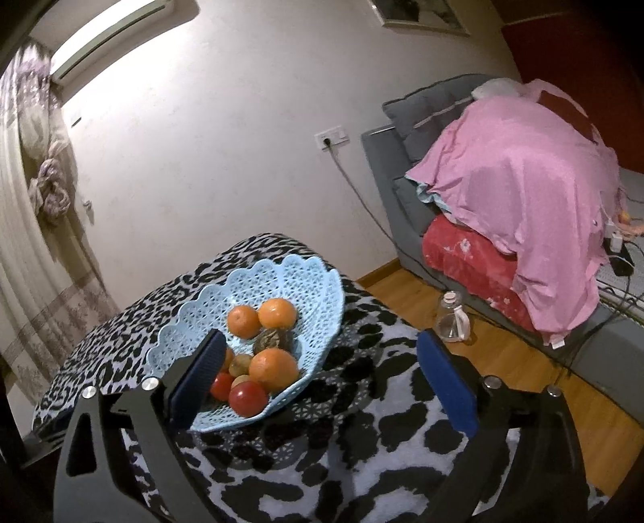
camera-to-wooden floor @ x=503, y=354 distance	730 mm
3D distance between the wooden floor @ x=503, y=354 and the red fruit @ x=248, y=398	1008 mm
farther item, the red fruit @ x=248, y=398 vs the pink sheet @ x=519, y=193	The pink sheet
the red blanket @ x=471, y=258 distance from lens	874 mm
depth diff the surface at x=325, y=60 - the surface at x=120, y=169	145 mm
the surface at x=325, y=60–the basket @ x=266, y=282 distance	1402 mm
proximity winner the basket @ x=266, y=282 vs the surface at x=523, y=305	The basket @ x=266, y=282
